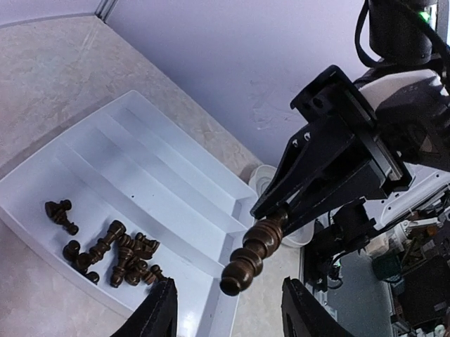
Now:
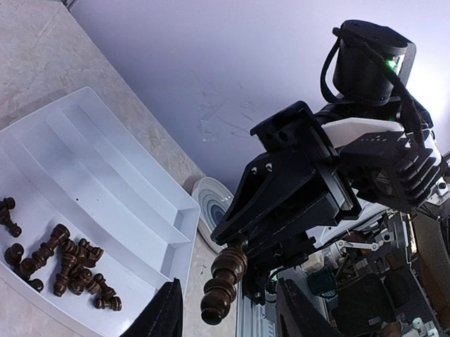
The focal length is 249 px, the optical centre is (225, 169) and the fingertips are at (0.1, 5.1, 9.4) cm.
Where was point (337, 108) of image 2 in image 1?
[378, 72]
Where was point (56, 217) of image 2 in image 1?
[113, 215]
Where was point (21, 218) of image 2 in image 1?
[78, 218]
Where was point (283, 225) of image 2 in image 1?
[324, 196]
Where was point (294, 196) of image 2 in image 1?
[335, 166]
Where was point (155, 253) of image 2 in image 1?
[212, 243]
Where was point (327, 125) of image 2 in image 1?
[364, 87]
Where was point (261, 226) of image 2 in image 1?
[304, 200]
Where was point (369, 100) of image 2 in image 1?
[409, 58]
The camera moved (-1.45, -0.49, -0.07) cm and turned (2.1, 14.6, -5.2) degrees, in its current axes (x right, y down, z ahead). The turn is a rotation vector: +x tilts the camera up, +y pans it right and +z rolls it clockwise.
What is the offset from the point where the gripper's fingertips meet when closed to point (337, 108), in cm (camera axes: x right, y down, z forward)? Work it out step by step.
Same point in image 1: (378, 72)
Lens distortion: too large to triangulate
Estimated depth ≈ 19.7 cm
Right of the camera ≈ 9.7 cm
Down from the camera ≈ -5.3 cm
Offset = (right, down, depth) - fingertips = (9.7, -5.3, 19.7) - (0.1, 5.1, 9.4) = (9.6, -10.4, 10.3) cm
Would the fingertips close on that exact spot? no
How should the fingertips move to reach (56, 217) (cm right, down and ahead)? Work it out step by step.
Same point in image 1: (113, 215)
Lens distortion: too large to triangulate
Estimated depth ≈ 21.2 cm
Right of the camera ≈ -17.4 cm
Down from the camera ≈ 5.1 cm
Offset = (right, down, depth) - fingertips = (-17.4, 5.1, 21.2) - (0.1, 5.1, 9.4) = (-17.5, 0.0, 11.8) cm
Would the fingertips close on that exact spot? no
